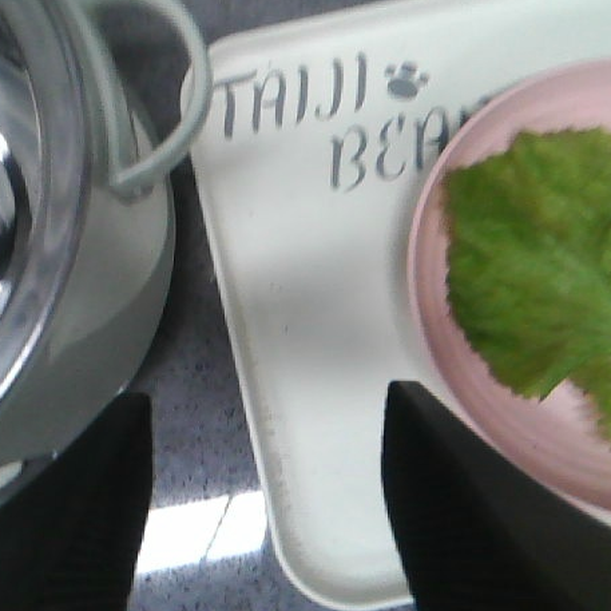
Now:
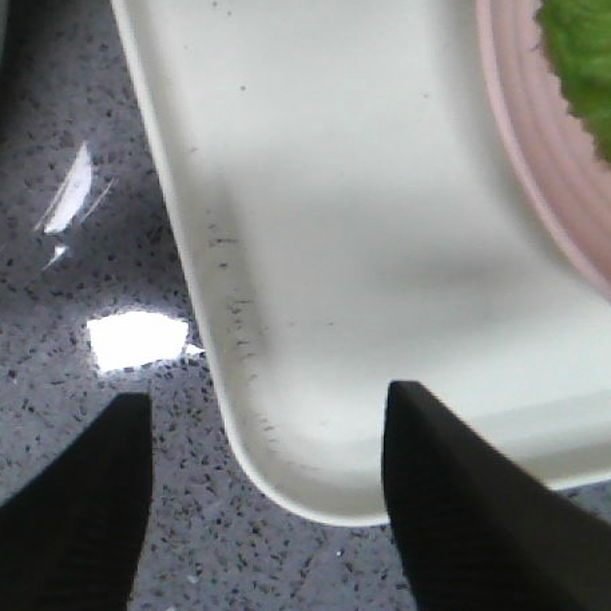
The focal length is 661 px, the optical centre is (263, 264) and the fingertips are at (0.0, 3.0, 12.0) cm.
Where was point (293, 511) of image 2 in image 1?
[316, 600]
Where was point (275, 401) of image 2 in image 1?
[303, 525]
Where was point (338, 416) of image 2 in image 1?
[343, 535]
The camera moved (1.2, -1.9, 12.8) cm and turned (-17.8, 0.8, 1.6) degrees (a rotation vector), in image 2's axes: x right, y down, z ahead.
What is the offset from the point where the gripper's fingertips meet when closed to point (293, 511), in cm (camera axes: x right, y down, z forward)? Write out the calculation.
Same point in image 1: (316, 600)
Lens distortion: small
With the camera's turn undone = (316, 600) rotated by (17.8, -0.8, -1.6) degrees = (308, 369)
Parallax in y = 369 - 511 = -142 px
Pixels from centre = 369 - 264 = 105 px
Depth = (focal length * move down - pixels from centre * move ahead) / parallax = (661 * (-1.9) - 105 * 12.8) / (-142) = (-1255.9 - 1344) / (-142) = -2599.9 / (-142) = 18.3 cm
Right of the camera = (x - centre x) * depth / focal length = (293 - 263) * 18.3 / 661 = 0.8 cm
Down from the camera = (y - centre y) * depth / focal length = (511 - 264) * 18.3 / 661 = 6.8 cm
From the fingertips = (right, down, depth) - fingertips = (0.8, 6.8, 18.3) - (0.0, 3.0, 12.0) = (0.8, 3.8, 6.3) cm
Would the fingertips close on that exact spot? no
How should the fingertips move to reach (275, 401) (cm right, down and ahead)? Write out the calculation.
Same point in image 1: (303, 525)
Lens distortion: small
With the camera's turn undone = (303, 525) rotated by (17.8, -0.8, -1.6) degrees = (295, 306)
Parallax in y = 306 - 401 = -95 px
Pixels from centre = 306 - 264 = 42 px
Depth = (focal length * move down - pixels from centre * move ahead) / parallax = (661 * (-1.9) - 42 * 12.8) / (-95) = (-1255.9 - 537.6) / (-95) = -1793.5 / (-95) = 18.9 cm
Right of the camera = (x - centre x) * depth / focal length = (275 - 263) * 18.9 / 661 = 0.3 cm
Down from the camera = (y - centre y) * depth / focal length = (401 - 264) * 18.9 / 661 = 3.9 cm
From the fingertips = (right, down, depth) - fingertips = (0.3, 3.9, 18.9) - (0.0, 3.0, 12.0) = (0.3, 0.9, 6.9) cm
Would the fingertips close on that exact spot? no
